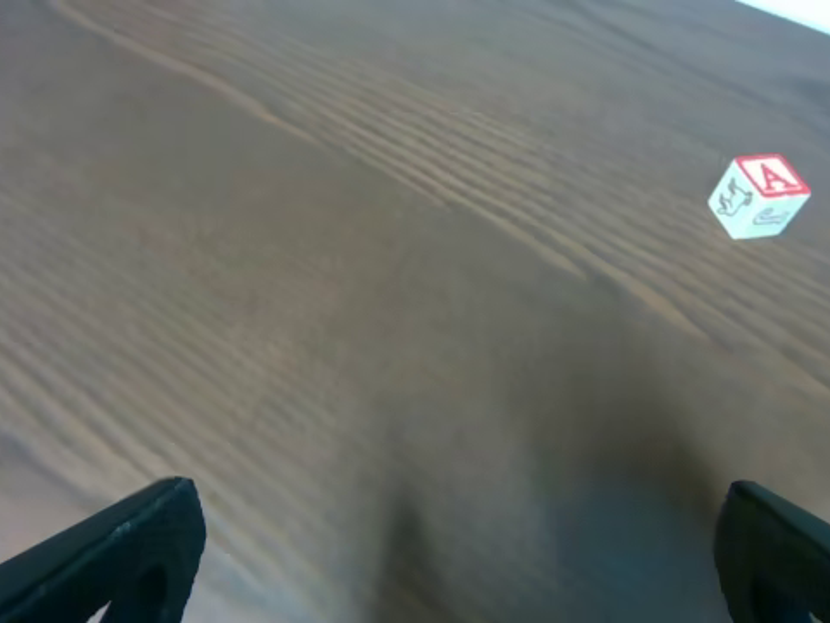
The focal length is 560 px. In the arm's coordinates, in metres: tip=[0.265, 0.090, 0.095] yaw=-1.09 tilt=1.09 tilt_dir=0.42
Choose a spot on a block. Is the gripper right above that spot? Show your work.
Block: pixel (759, 196)
Going straight down, the gripper lands at: (415, 608)
Error right in the image ≈ 0.158 m
Error up in the image ≈ 0.177 m
Image right, in the arm's axes = (cos(yaw), sin(yaw)) = (cos(-1.09), sin(-1.09)) = (0.462, -0.887)
Image up, in the arm's axes = (-sin(yaw), cos(yaw)) = (0.887, 0.462)
Move = error right × image right + error up × image up = 0.158 × (0.462, -0.887) + 0.177 × (0.887, 0.462) = (0.230, -0.058) m
New position = tip + move = (0.265, 0.090) + (0.230, -0.058) = (0.495, 0.032) m
Length of the move = √(0.230² + (-0.058)²) = 0.237 m
Lined up (within 0.02 m)? 0.237 ≥ 0.02, so no
